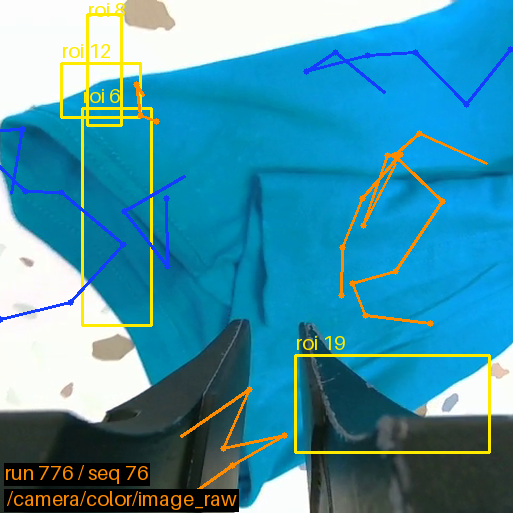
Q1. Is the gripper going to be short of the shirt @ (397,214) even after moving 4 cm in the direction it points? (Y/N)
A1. Y

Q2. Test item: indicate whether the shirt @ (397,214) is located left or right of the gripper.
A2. Horizontally, the shirt @ (397,214) is offset from the gripper to the right.

